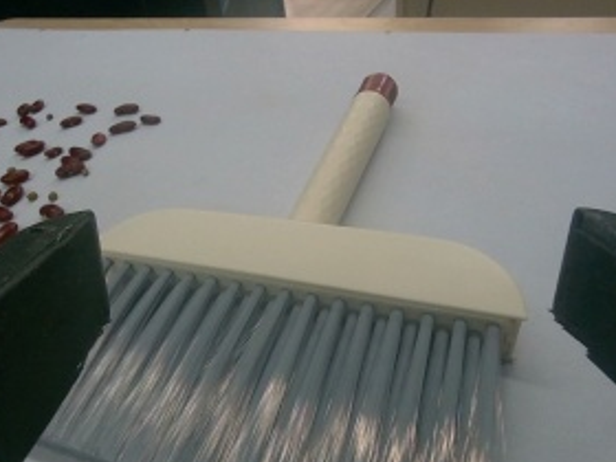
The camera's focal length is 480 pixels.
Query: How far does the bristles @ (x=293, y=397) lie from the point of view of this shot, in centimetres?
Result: 14.8 cm.
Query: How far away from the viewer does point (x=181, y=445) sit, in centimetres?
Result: 14.1 cm.
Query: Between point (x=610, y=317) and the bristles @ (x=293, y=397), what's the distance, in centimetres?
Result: 9.4 cm.
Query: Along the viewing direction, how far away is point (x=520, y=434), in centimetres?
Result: 13.7 cm.
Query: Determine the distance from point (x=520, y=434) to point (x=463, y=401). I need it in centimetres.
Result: 1.7 cm.
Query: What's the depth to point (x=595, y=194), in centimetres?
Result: 21.5 cm.
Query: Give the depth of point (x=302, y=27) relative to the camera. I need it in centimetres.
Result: 49.9 cm.
